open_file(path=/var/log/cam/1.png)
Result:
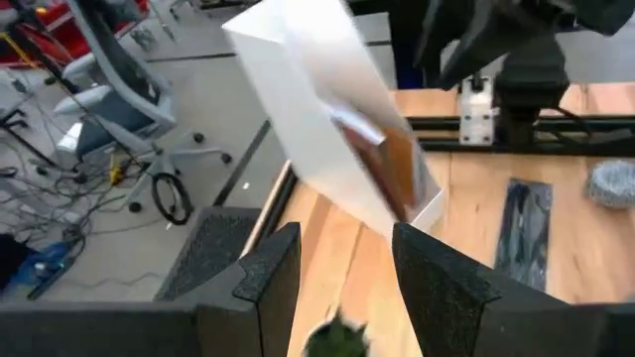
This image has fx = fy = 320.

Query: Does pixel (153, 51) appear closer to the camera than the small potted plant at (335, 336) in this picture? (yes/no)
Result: No
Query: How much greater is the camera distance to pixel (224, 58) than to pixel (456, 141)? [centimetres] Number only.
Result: 260
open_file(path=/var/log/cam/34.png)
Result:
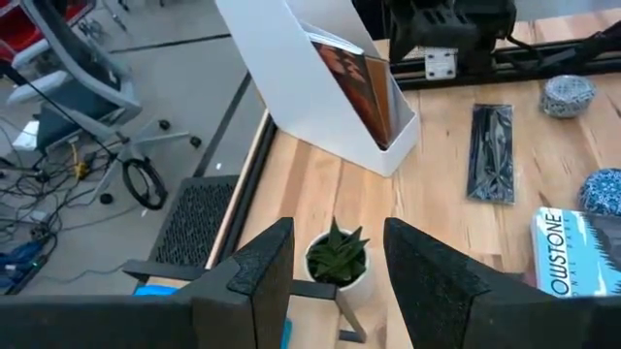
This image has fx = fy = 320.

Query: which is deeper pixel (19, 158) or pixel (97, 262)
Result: pixel (19, 158)
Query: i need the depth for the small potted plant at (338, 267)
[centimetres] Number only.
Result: 34
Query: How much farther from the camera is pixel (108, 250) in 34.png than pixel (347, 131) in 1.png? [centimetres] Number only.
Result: 132
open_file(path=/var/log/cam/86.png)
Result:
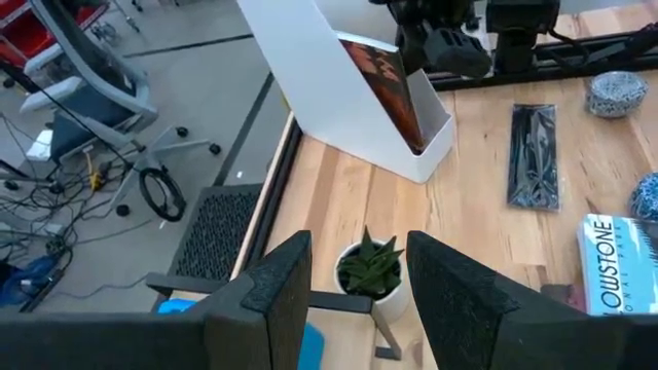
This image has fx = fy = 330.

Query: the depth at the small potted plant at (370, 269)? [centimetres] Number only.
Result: 34
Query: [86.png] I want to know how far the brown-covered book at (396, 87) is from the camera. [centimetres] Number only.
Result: 38
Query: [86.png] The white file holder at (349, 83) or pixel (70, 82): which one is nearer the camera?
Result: white file holder at (349, 83)
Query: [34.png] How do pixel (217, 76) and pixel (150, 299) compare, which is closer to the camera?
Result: pixel (150, 299)
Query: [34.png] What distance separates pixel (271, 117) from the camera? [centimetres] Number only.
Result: 63
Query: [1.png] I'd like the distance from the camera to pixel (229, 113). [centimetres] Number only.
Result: 246
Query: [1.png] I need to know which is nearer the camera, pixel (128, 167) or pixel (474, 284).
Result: pixel (474, 284)
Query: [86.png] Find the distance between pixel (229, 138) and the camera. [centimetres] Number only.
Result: 209
